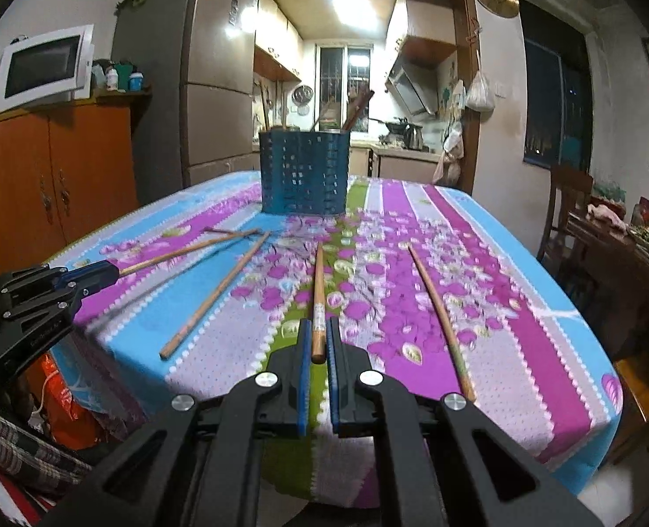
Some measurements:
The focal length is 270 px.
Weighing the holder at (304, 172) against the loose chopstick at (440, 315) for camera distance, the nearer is the loose chopstick.
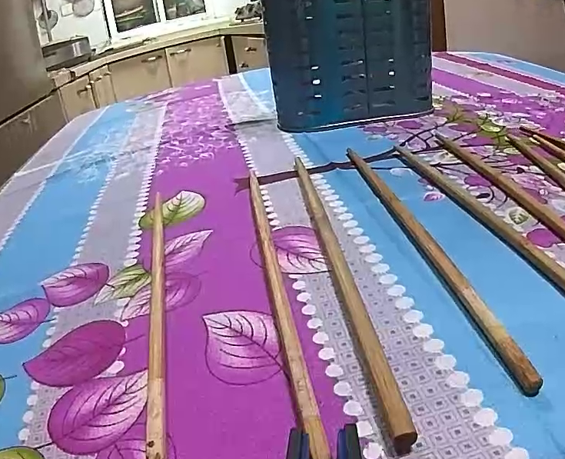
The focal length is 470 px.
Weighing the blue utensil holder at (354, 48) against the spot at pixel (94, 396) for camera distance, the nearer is the spot at pixel (94, 396).
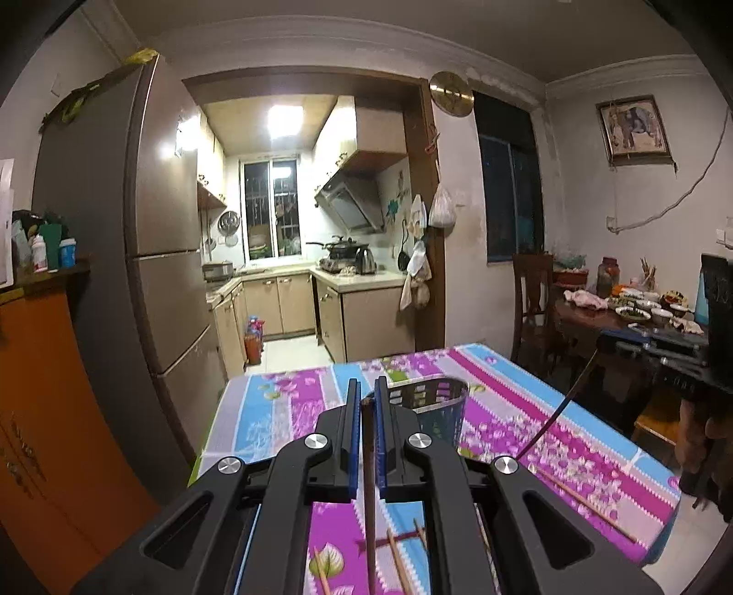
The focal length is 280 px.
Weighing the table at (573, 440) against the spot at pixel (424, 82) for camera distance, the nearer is the table at (573, 440).
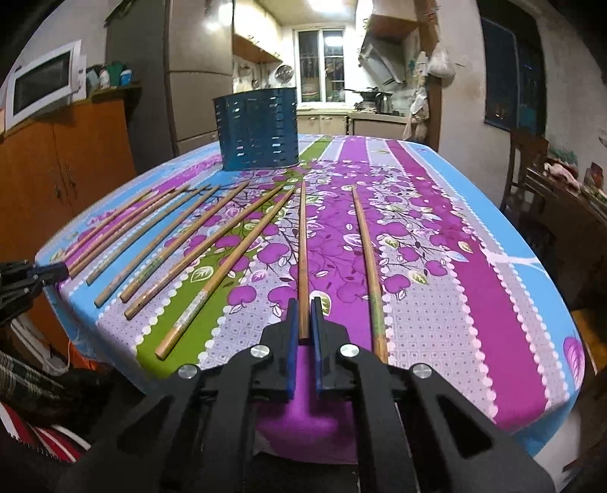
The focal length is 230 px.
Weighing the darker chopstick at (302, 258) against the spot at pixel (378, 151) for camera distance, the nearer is the darker chopstick at (302, 258).
